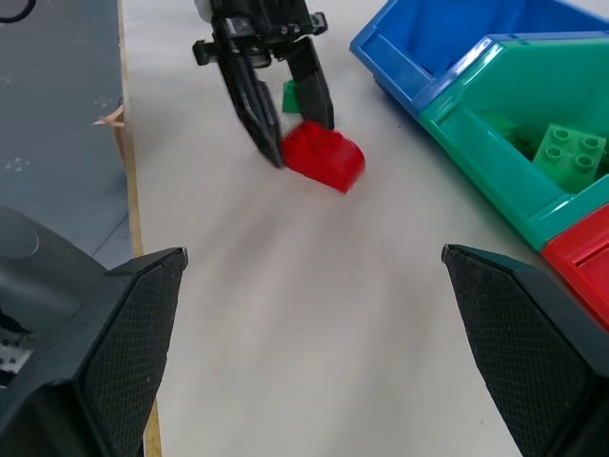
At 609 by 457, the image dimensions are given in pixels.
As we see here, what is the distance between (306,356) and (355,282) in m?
0.049

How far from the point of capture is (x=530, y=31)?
0.329 m

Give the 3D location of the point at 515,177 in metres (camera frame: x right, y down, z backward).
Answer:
(0.122, -0.029, -0.212)

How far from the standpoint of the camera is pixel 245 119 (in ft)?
0.746

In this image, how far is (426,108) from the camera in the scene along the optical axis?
0.251 metres

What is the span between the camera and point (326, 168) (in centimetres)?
24.2

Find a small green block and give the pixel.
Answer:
[290, 95]

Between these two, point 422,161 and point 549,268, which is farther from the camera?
point 422,161

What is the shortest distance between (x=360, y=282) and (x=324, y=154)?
0.090 meters

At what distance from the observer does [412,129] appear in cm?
29.6

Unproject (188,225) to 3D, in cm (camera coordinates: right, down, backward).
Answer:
(-6.4, -0.2, -21.9)

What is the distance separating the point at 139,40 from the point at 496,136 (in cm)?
35.0

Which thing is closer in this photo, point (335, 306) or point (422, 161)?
point (335, 306)

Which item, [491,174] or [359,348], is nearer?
[359,348]

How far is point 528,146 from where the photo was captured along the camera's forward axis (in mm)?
272

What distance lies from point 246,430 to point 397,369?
69mm

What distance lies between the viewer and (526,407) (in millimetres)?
69

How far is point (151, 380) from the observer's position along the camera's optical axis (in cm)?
7.8
